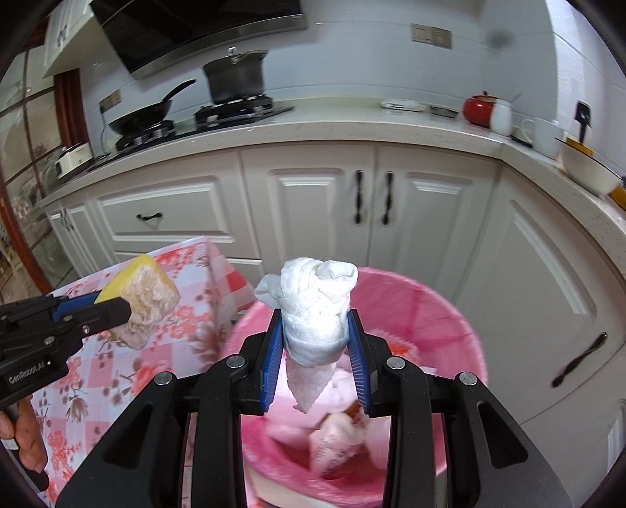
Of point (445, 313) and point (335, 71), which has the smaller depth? point (445, 313)
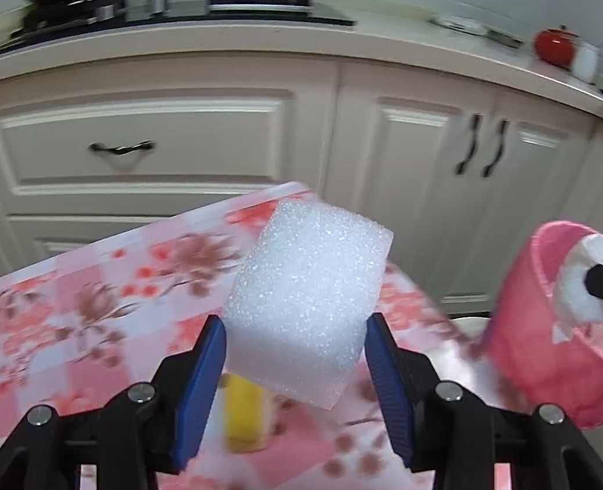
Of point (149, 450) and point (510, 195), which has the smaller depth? point (149, 450)
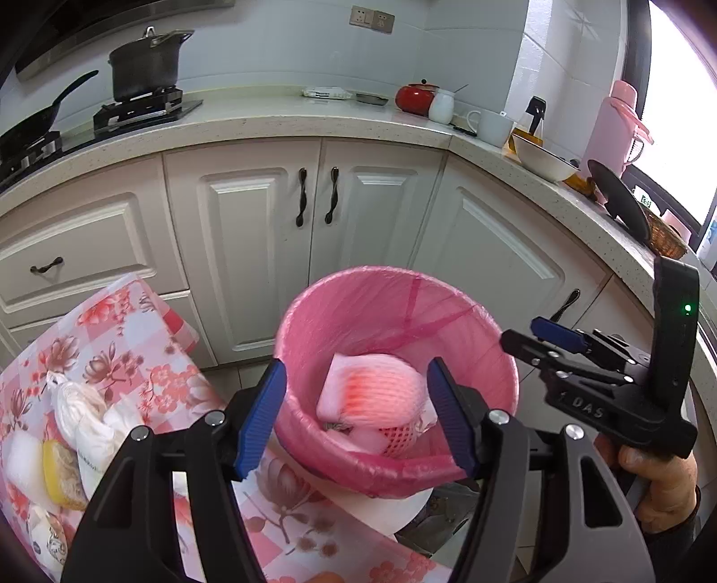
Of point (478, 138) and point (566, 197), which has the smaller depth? point (566, 197)
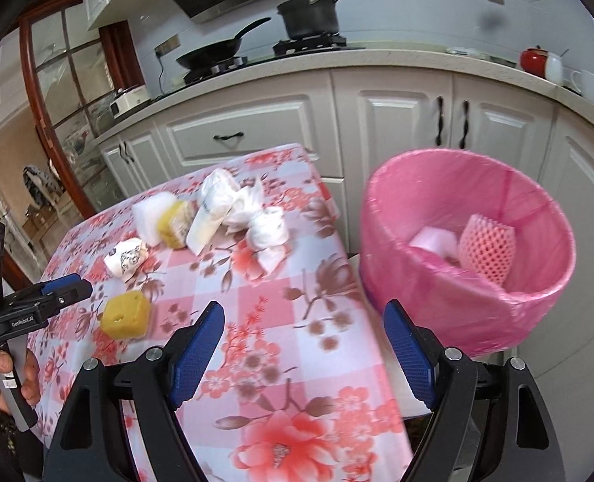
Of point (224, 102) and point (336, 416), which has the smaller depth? point (336, 416)
